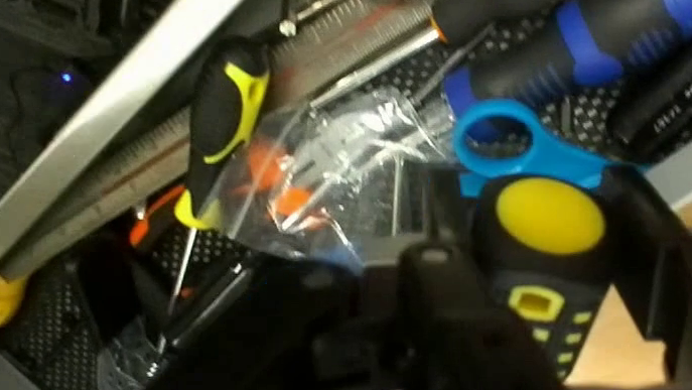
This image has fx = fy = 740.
Question: Which one's further back, the point at (x=627, y=118) or the point at (x=297, y=24)?
Answer: The point at (x=297, y=24).

Question: How far off is the point at (x=655, y=327) from whoever took this picture? Spell it out.
Answer: Twelve centimetres.

Question: Judge whether the point at (x=518, y=44) lies more than 70 centimetres away from the camera.
Answer: No.

